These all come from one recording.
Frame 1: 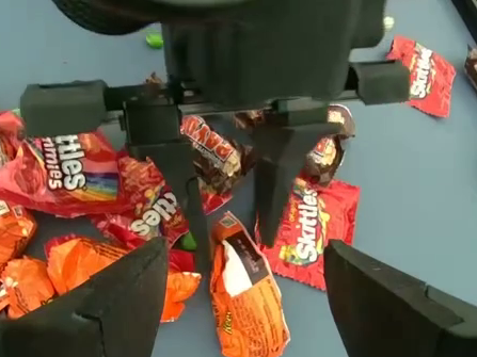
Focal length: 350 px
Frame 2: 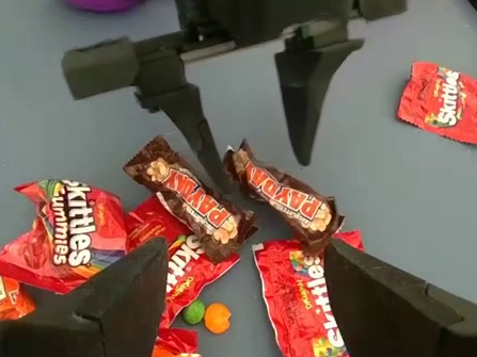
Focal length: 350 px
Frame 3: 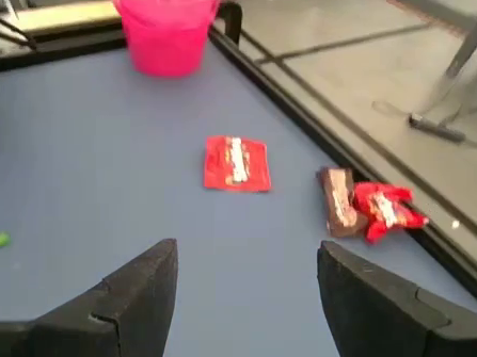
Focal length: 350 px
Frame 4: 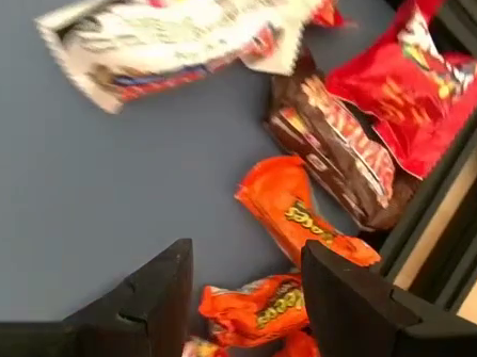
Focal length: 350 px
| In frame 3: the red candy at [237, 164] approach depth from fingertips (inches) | 11 |
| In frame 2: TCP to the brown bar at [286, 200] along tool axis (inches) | 4 |
